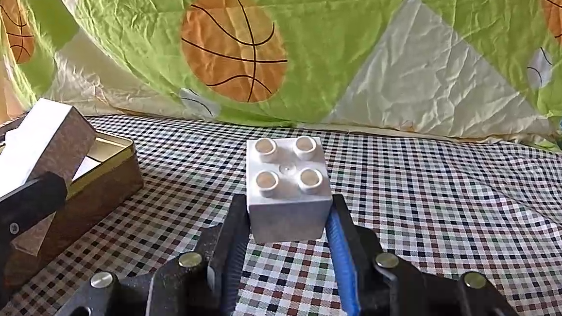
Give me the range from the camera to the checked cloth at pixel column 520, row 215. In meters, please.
Around 0.239 m.
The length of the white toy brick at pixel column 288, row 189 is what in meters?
Roughly 0.043 m at its longest.
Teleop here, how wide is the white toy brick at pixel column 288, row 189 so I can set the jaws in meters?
I'd estimate 0.030 m.
